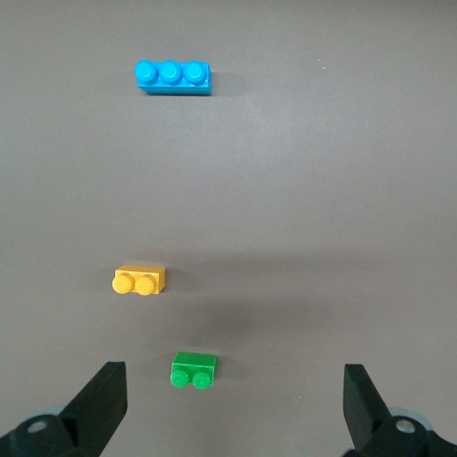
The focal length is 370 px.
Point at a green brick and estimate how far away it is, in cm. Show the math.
Position in the image: (192, 367)
Edges: (171, 368), (215, 372)
Span in the image = sqrt((215 - 171)^2 + (372 - 368)^2) = 44 px
Physical span: about 6.5 cm
Distance from the camera = focal length * physical span / span in the image = 370 * 6.5 / 44 = 54.7 cm
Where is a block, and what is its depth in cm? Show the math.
Position in the image: (158, 78)
Edges: (136, 77), (210, 77)
Span in the image = 210 - 136 = 74 px
Physical span: about 9.4 cm
Distance from the camera = focal length * physical span / span in the image = 370 * 9.4 / 74 = 47.0 cm
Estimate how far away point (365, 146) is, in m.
0.54
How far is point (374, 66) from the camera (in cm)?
52.1
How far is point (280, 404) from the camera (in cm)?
59.2
